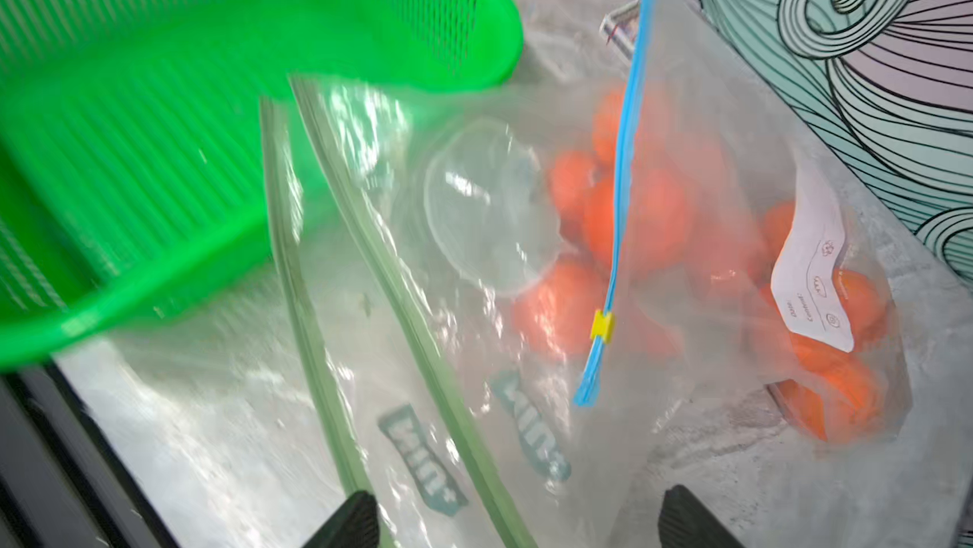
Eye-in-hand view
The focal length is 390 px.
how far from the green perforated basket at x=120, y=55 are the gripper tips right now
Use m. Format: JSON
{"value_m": 0.440}
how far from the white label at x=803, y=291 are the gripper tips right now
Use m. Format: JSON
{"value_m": 0.267}
